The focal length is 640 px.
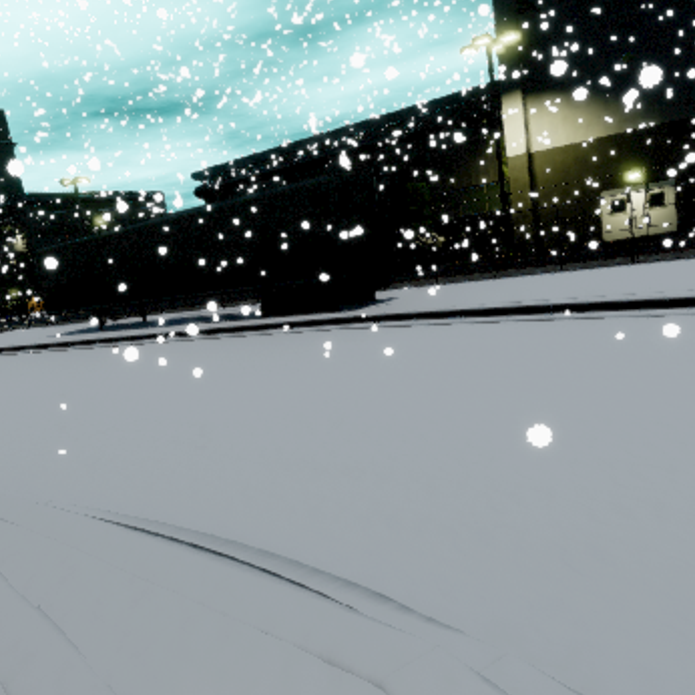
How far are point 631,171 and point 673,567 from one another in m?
29.1

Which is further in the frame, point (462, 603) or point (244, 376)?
point (244, 376)

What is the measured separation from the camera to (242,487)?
5.55 metres

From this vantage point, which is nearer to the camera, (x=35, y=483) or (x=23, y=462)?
(x=35, y=483)

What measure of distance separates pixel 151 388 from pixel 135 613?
8.65 m

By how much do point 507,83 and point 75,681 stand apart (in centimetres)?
3561

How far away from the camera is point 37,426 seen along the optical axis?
365 inches

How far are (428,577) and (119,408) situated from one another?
7408 millimetres

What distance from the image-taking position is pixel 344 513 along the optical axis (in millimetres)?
4780

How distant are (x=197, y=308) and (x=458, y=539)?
2805 cm

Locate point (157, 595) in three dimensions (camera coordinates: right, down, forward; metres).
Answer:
(-1.02, 1.33, 3.26)

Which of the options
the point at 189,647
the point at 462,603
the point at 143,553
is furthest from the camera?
the point at 143,553

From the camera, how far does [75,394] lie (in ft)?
38.8

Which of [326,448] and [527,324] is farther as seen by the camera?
[527,324]

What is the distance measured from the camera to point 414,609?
11.2 feet

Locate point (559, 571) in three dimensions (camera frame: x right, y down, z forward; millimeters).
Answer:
(1124, 1232, 3688)

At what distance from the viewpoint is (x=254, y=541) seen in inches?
173

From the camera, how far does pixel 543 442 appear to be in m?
4.47

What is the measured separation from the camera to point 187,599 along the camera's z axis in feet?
10.5

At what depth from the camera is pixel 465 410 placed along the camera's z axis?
7.22 metres

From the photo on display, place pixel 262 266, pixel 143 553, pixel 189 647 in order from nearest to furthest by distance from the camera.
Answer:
pixel 189 647 < pixel 143 553 < pixel 262 266

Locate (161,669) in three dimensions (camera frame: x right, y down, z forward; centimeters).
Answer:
(-80, 138, 262)

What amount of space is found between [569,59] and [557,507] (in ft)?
109
